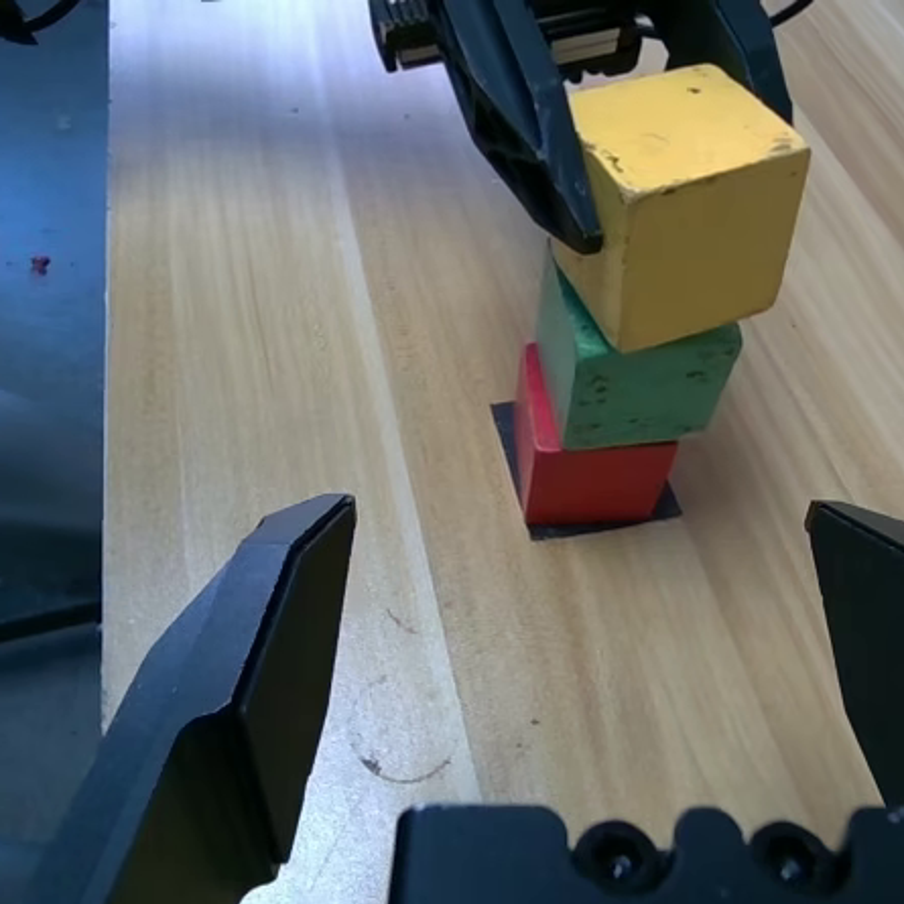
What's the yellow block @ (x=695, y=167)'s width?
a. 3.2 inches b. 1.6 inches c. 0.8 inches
b
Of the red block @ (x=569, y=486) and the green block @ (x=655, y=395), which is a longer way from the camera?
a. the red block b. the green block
a
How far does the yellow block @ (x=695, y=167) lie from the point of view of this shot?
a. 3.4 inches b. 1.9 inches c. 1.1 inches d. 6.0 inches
d
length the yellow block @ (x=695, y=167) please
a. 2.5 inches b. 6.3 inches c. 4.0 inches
a
